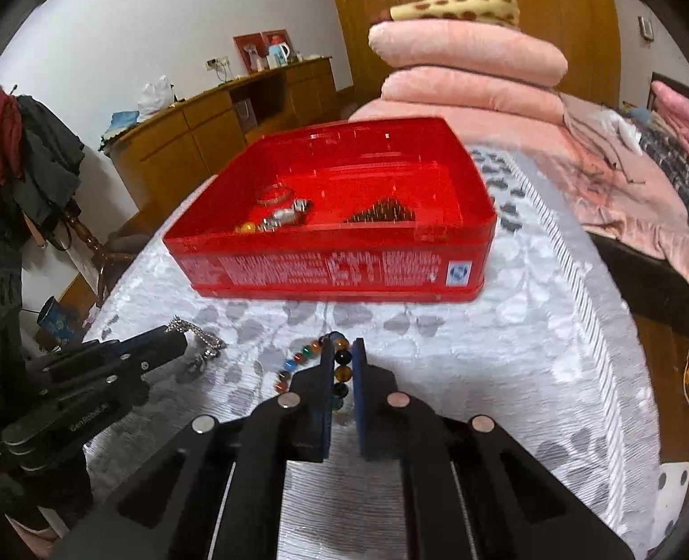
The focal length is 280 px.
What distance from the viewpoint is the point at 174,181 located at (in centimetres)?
130.9

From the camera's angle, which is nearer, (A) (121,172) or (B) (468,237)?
(B) (468,237)

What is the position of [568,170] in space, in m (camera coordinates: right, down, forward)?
(0.563, -0.275, 0.479)

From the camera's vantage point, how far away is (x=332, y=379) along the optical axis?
0.315 ft

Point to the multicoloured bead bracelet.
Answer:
[342,368]

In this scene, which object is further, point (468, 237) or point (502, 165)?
point (502, 165)

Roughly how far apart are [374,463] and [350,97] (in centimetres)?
386.7

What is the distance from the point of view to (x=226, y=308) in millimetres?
215

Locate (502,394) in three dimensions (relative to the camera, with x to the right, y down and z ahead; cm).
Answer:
(9.1, 6.6, 13.0)

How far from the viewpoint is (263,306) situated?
0.210m

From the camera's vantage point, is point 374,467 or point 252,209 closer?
point 374,467

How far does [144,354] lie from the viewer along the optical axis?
126 mm

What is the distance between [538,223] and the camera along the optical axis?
21.8 centimetres

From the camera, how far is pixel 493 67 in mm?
542

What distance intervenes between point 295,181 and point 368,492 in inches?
13.73

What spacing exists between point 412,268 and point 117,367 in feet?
0.585

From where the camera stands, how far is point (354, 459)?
12.4 cm

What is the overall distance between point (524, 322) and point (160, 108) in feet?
6.042
